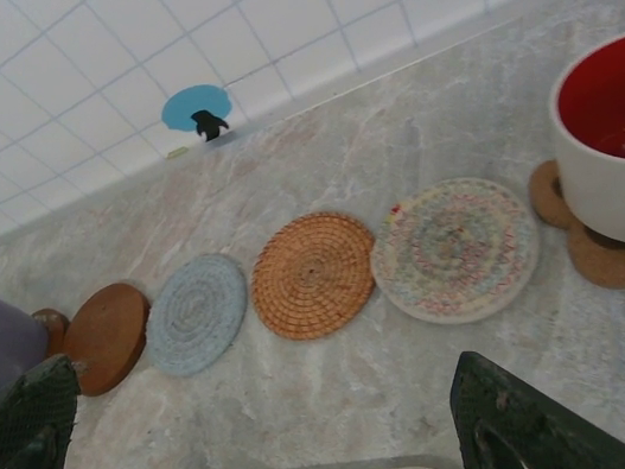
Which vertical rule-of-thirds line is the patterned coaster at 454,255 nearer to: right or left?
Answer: Right
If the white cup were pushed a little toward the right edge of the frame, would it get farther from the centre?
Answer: Yes
